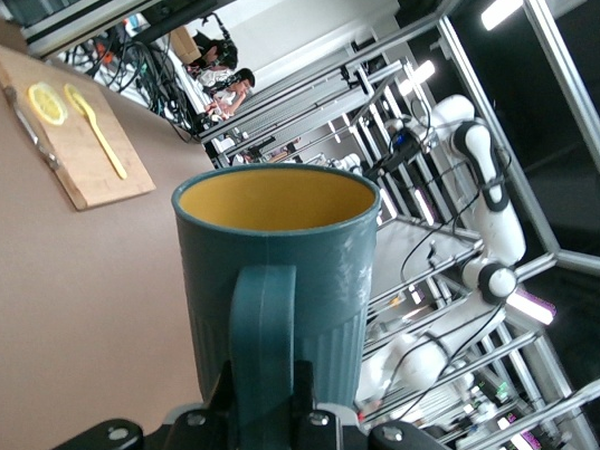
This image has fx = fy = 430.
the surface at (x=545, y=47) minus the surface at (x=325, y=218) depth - 42.3 in
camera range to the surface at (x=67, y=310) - 18.0 in
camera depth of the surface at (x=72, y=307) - 18.4 in
